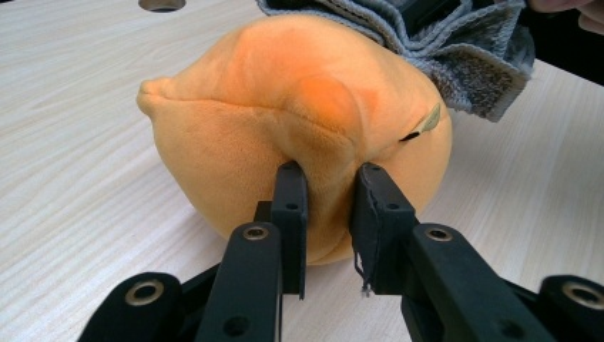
the grey fluffy towel located at (x=456, y=49) range from camera - 6 inches
the spot at (x=473, y=144) range from camera - 10 inches
the spot at (x=73, y=198) range from camera - 7 inches
the spot at (x=96, y=118) range from camera - 9 inches
the spot at (x=392, y=264) range from camera - 3 inches
